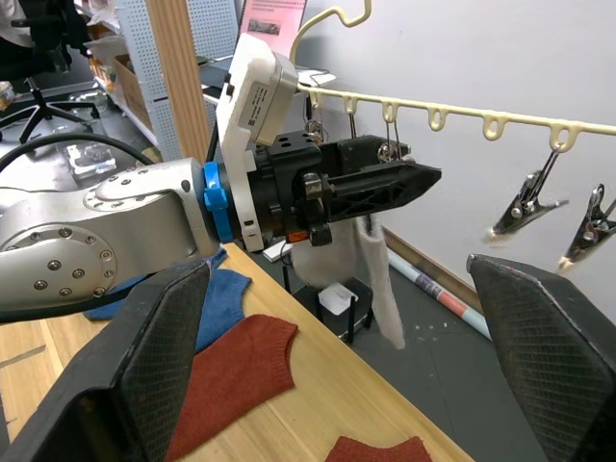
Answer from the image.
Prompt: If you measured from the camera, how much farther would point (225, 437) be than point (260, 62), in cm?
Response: 14.5

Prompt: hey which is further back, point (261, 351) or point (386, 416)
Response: point (261, 351)

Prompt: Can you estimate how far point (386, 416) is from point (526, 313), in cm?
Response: 28.7

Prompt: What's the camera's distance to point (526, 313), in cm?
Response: 8.0

